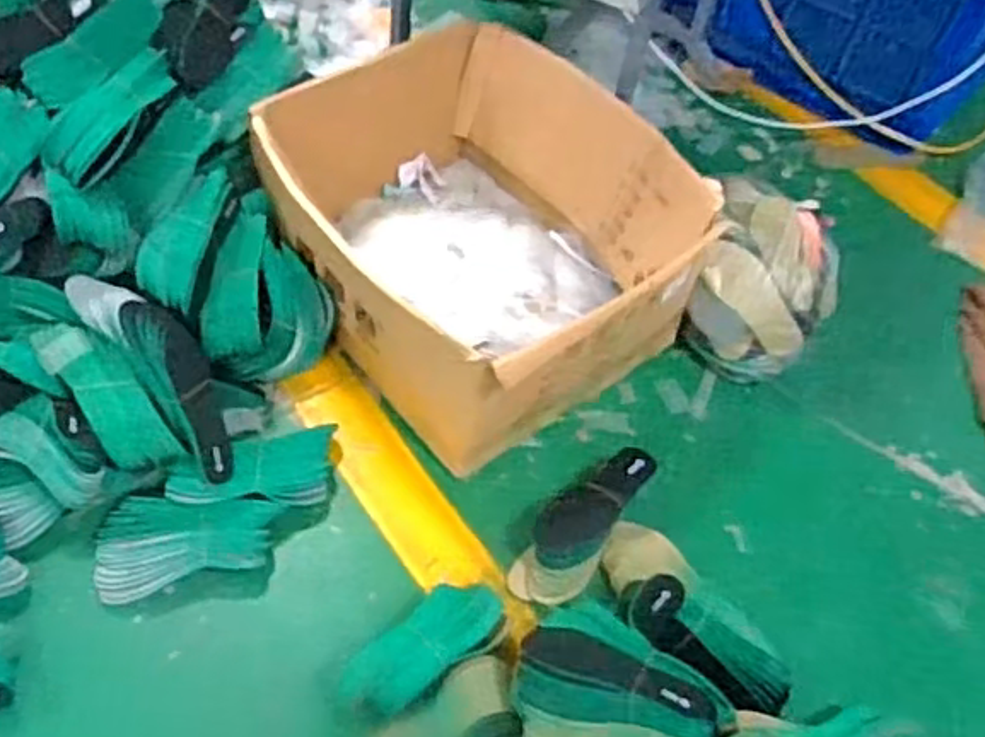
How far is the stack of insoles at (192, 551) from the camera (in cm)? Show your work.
Edges: (93, 562), (278, 515)
Real span ≈ 30.5 cm
Span in the image = √((278 - 93)² + (562 - 515)²) = 191 px
Focal length ≈ 980 px
Depth = focal length · real span / span in the image = 980 · 30.5 / 191 = 156.5 cm
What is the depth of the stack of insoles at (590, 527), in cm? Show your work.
Edges: (625, 447), (531, 605)
Real span ≈ 30.2 cm
Span in the image = √((625 - 531)² + (605 - 447)²) = 184 px
Depth = focal length · real span / span in the image = 980 · 30.2 / 184 = 160.8 cm
